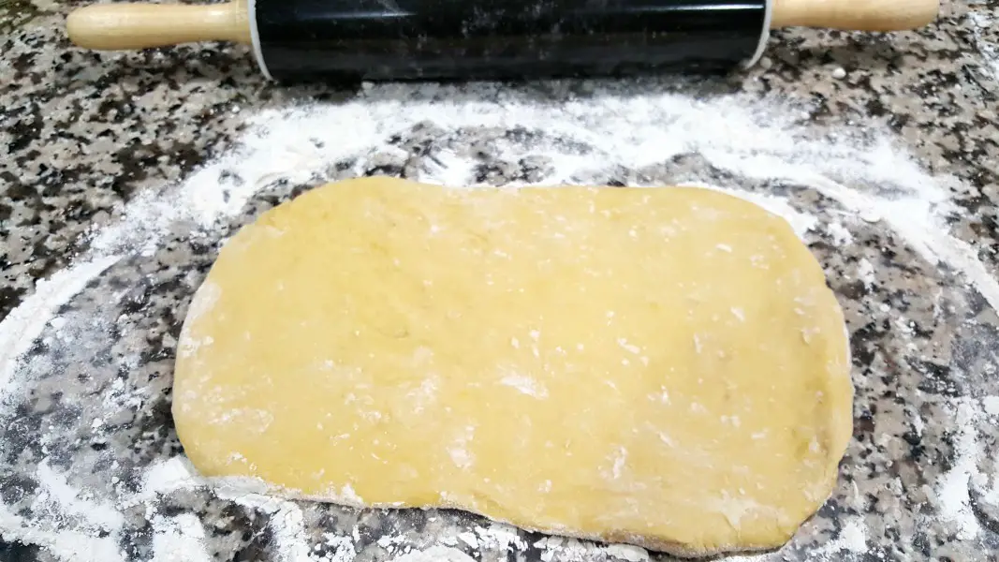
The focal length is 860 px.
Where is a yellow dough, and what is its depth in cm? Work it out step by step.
Location: (527, 358)
Opposite edges: (183, 333), (847, 383)
Apparent size = sqrt((847 - 183)^2 + (383 - 333)^2) = 666 px
Real size ≈ 31.0 cm
Depth = focal length * real size / apparent size = 860 * 31.0 / 666 = 40.0 cm
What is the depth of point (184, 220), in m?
0.476
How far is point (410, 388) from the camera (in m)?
0.393
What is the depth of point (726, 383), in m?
0.390
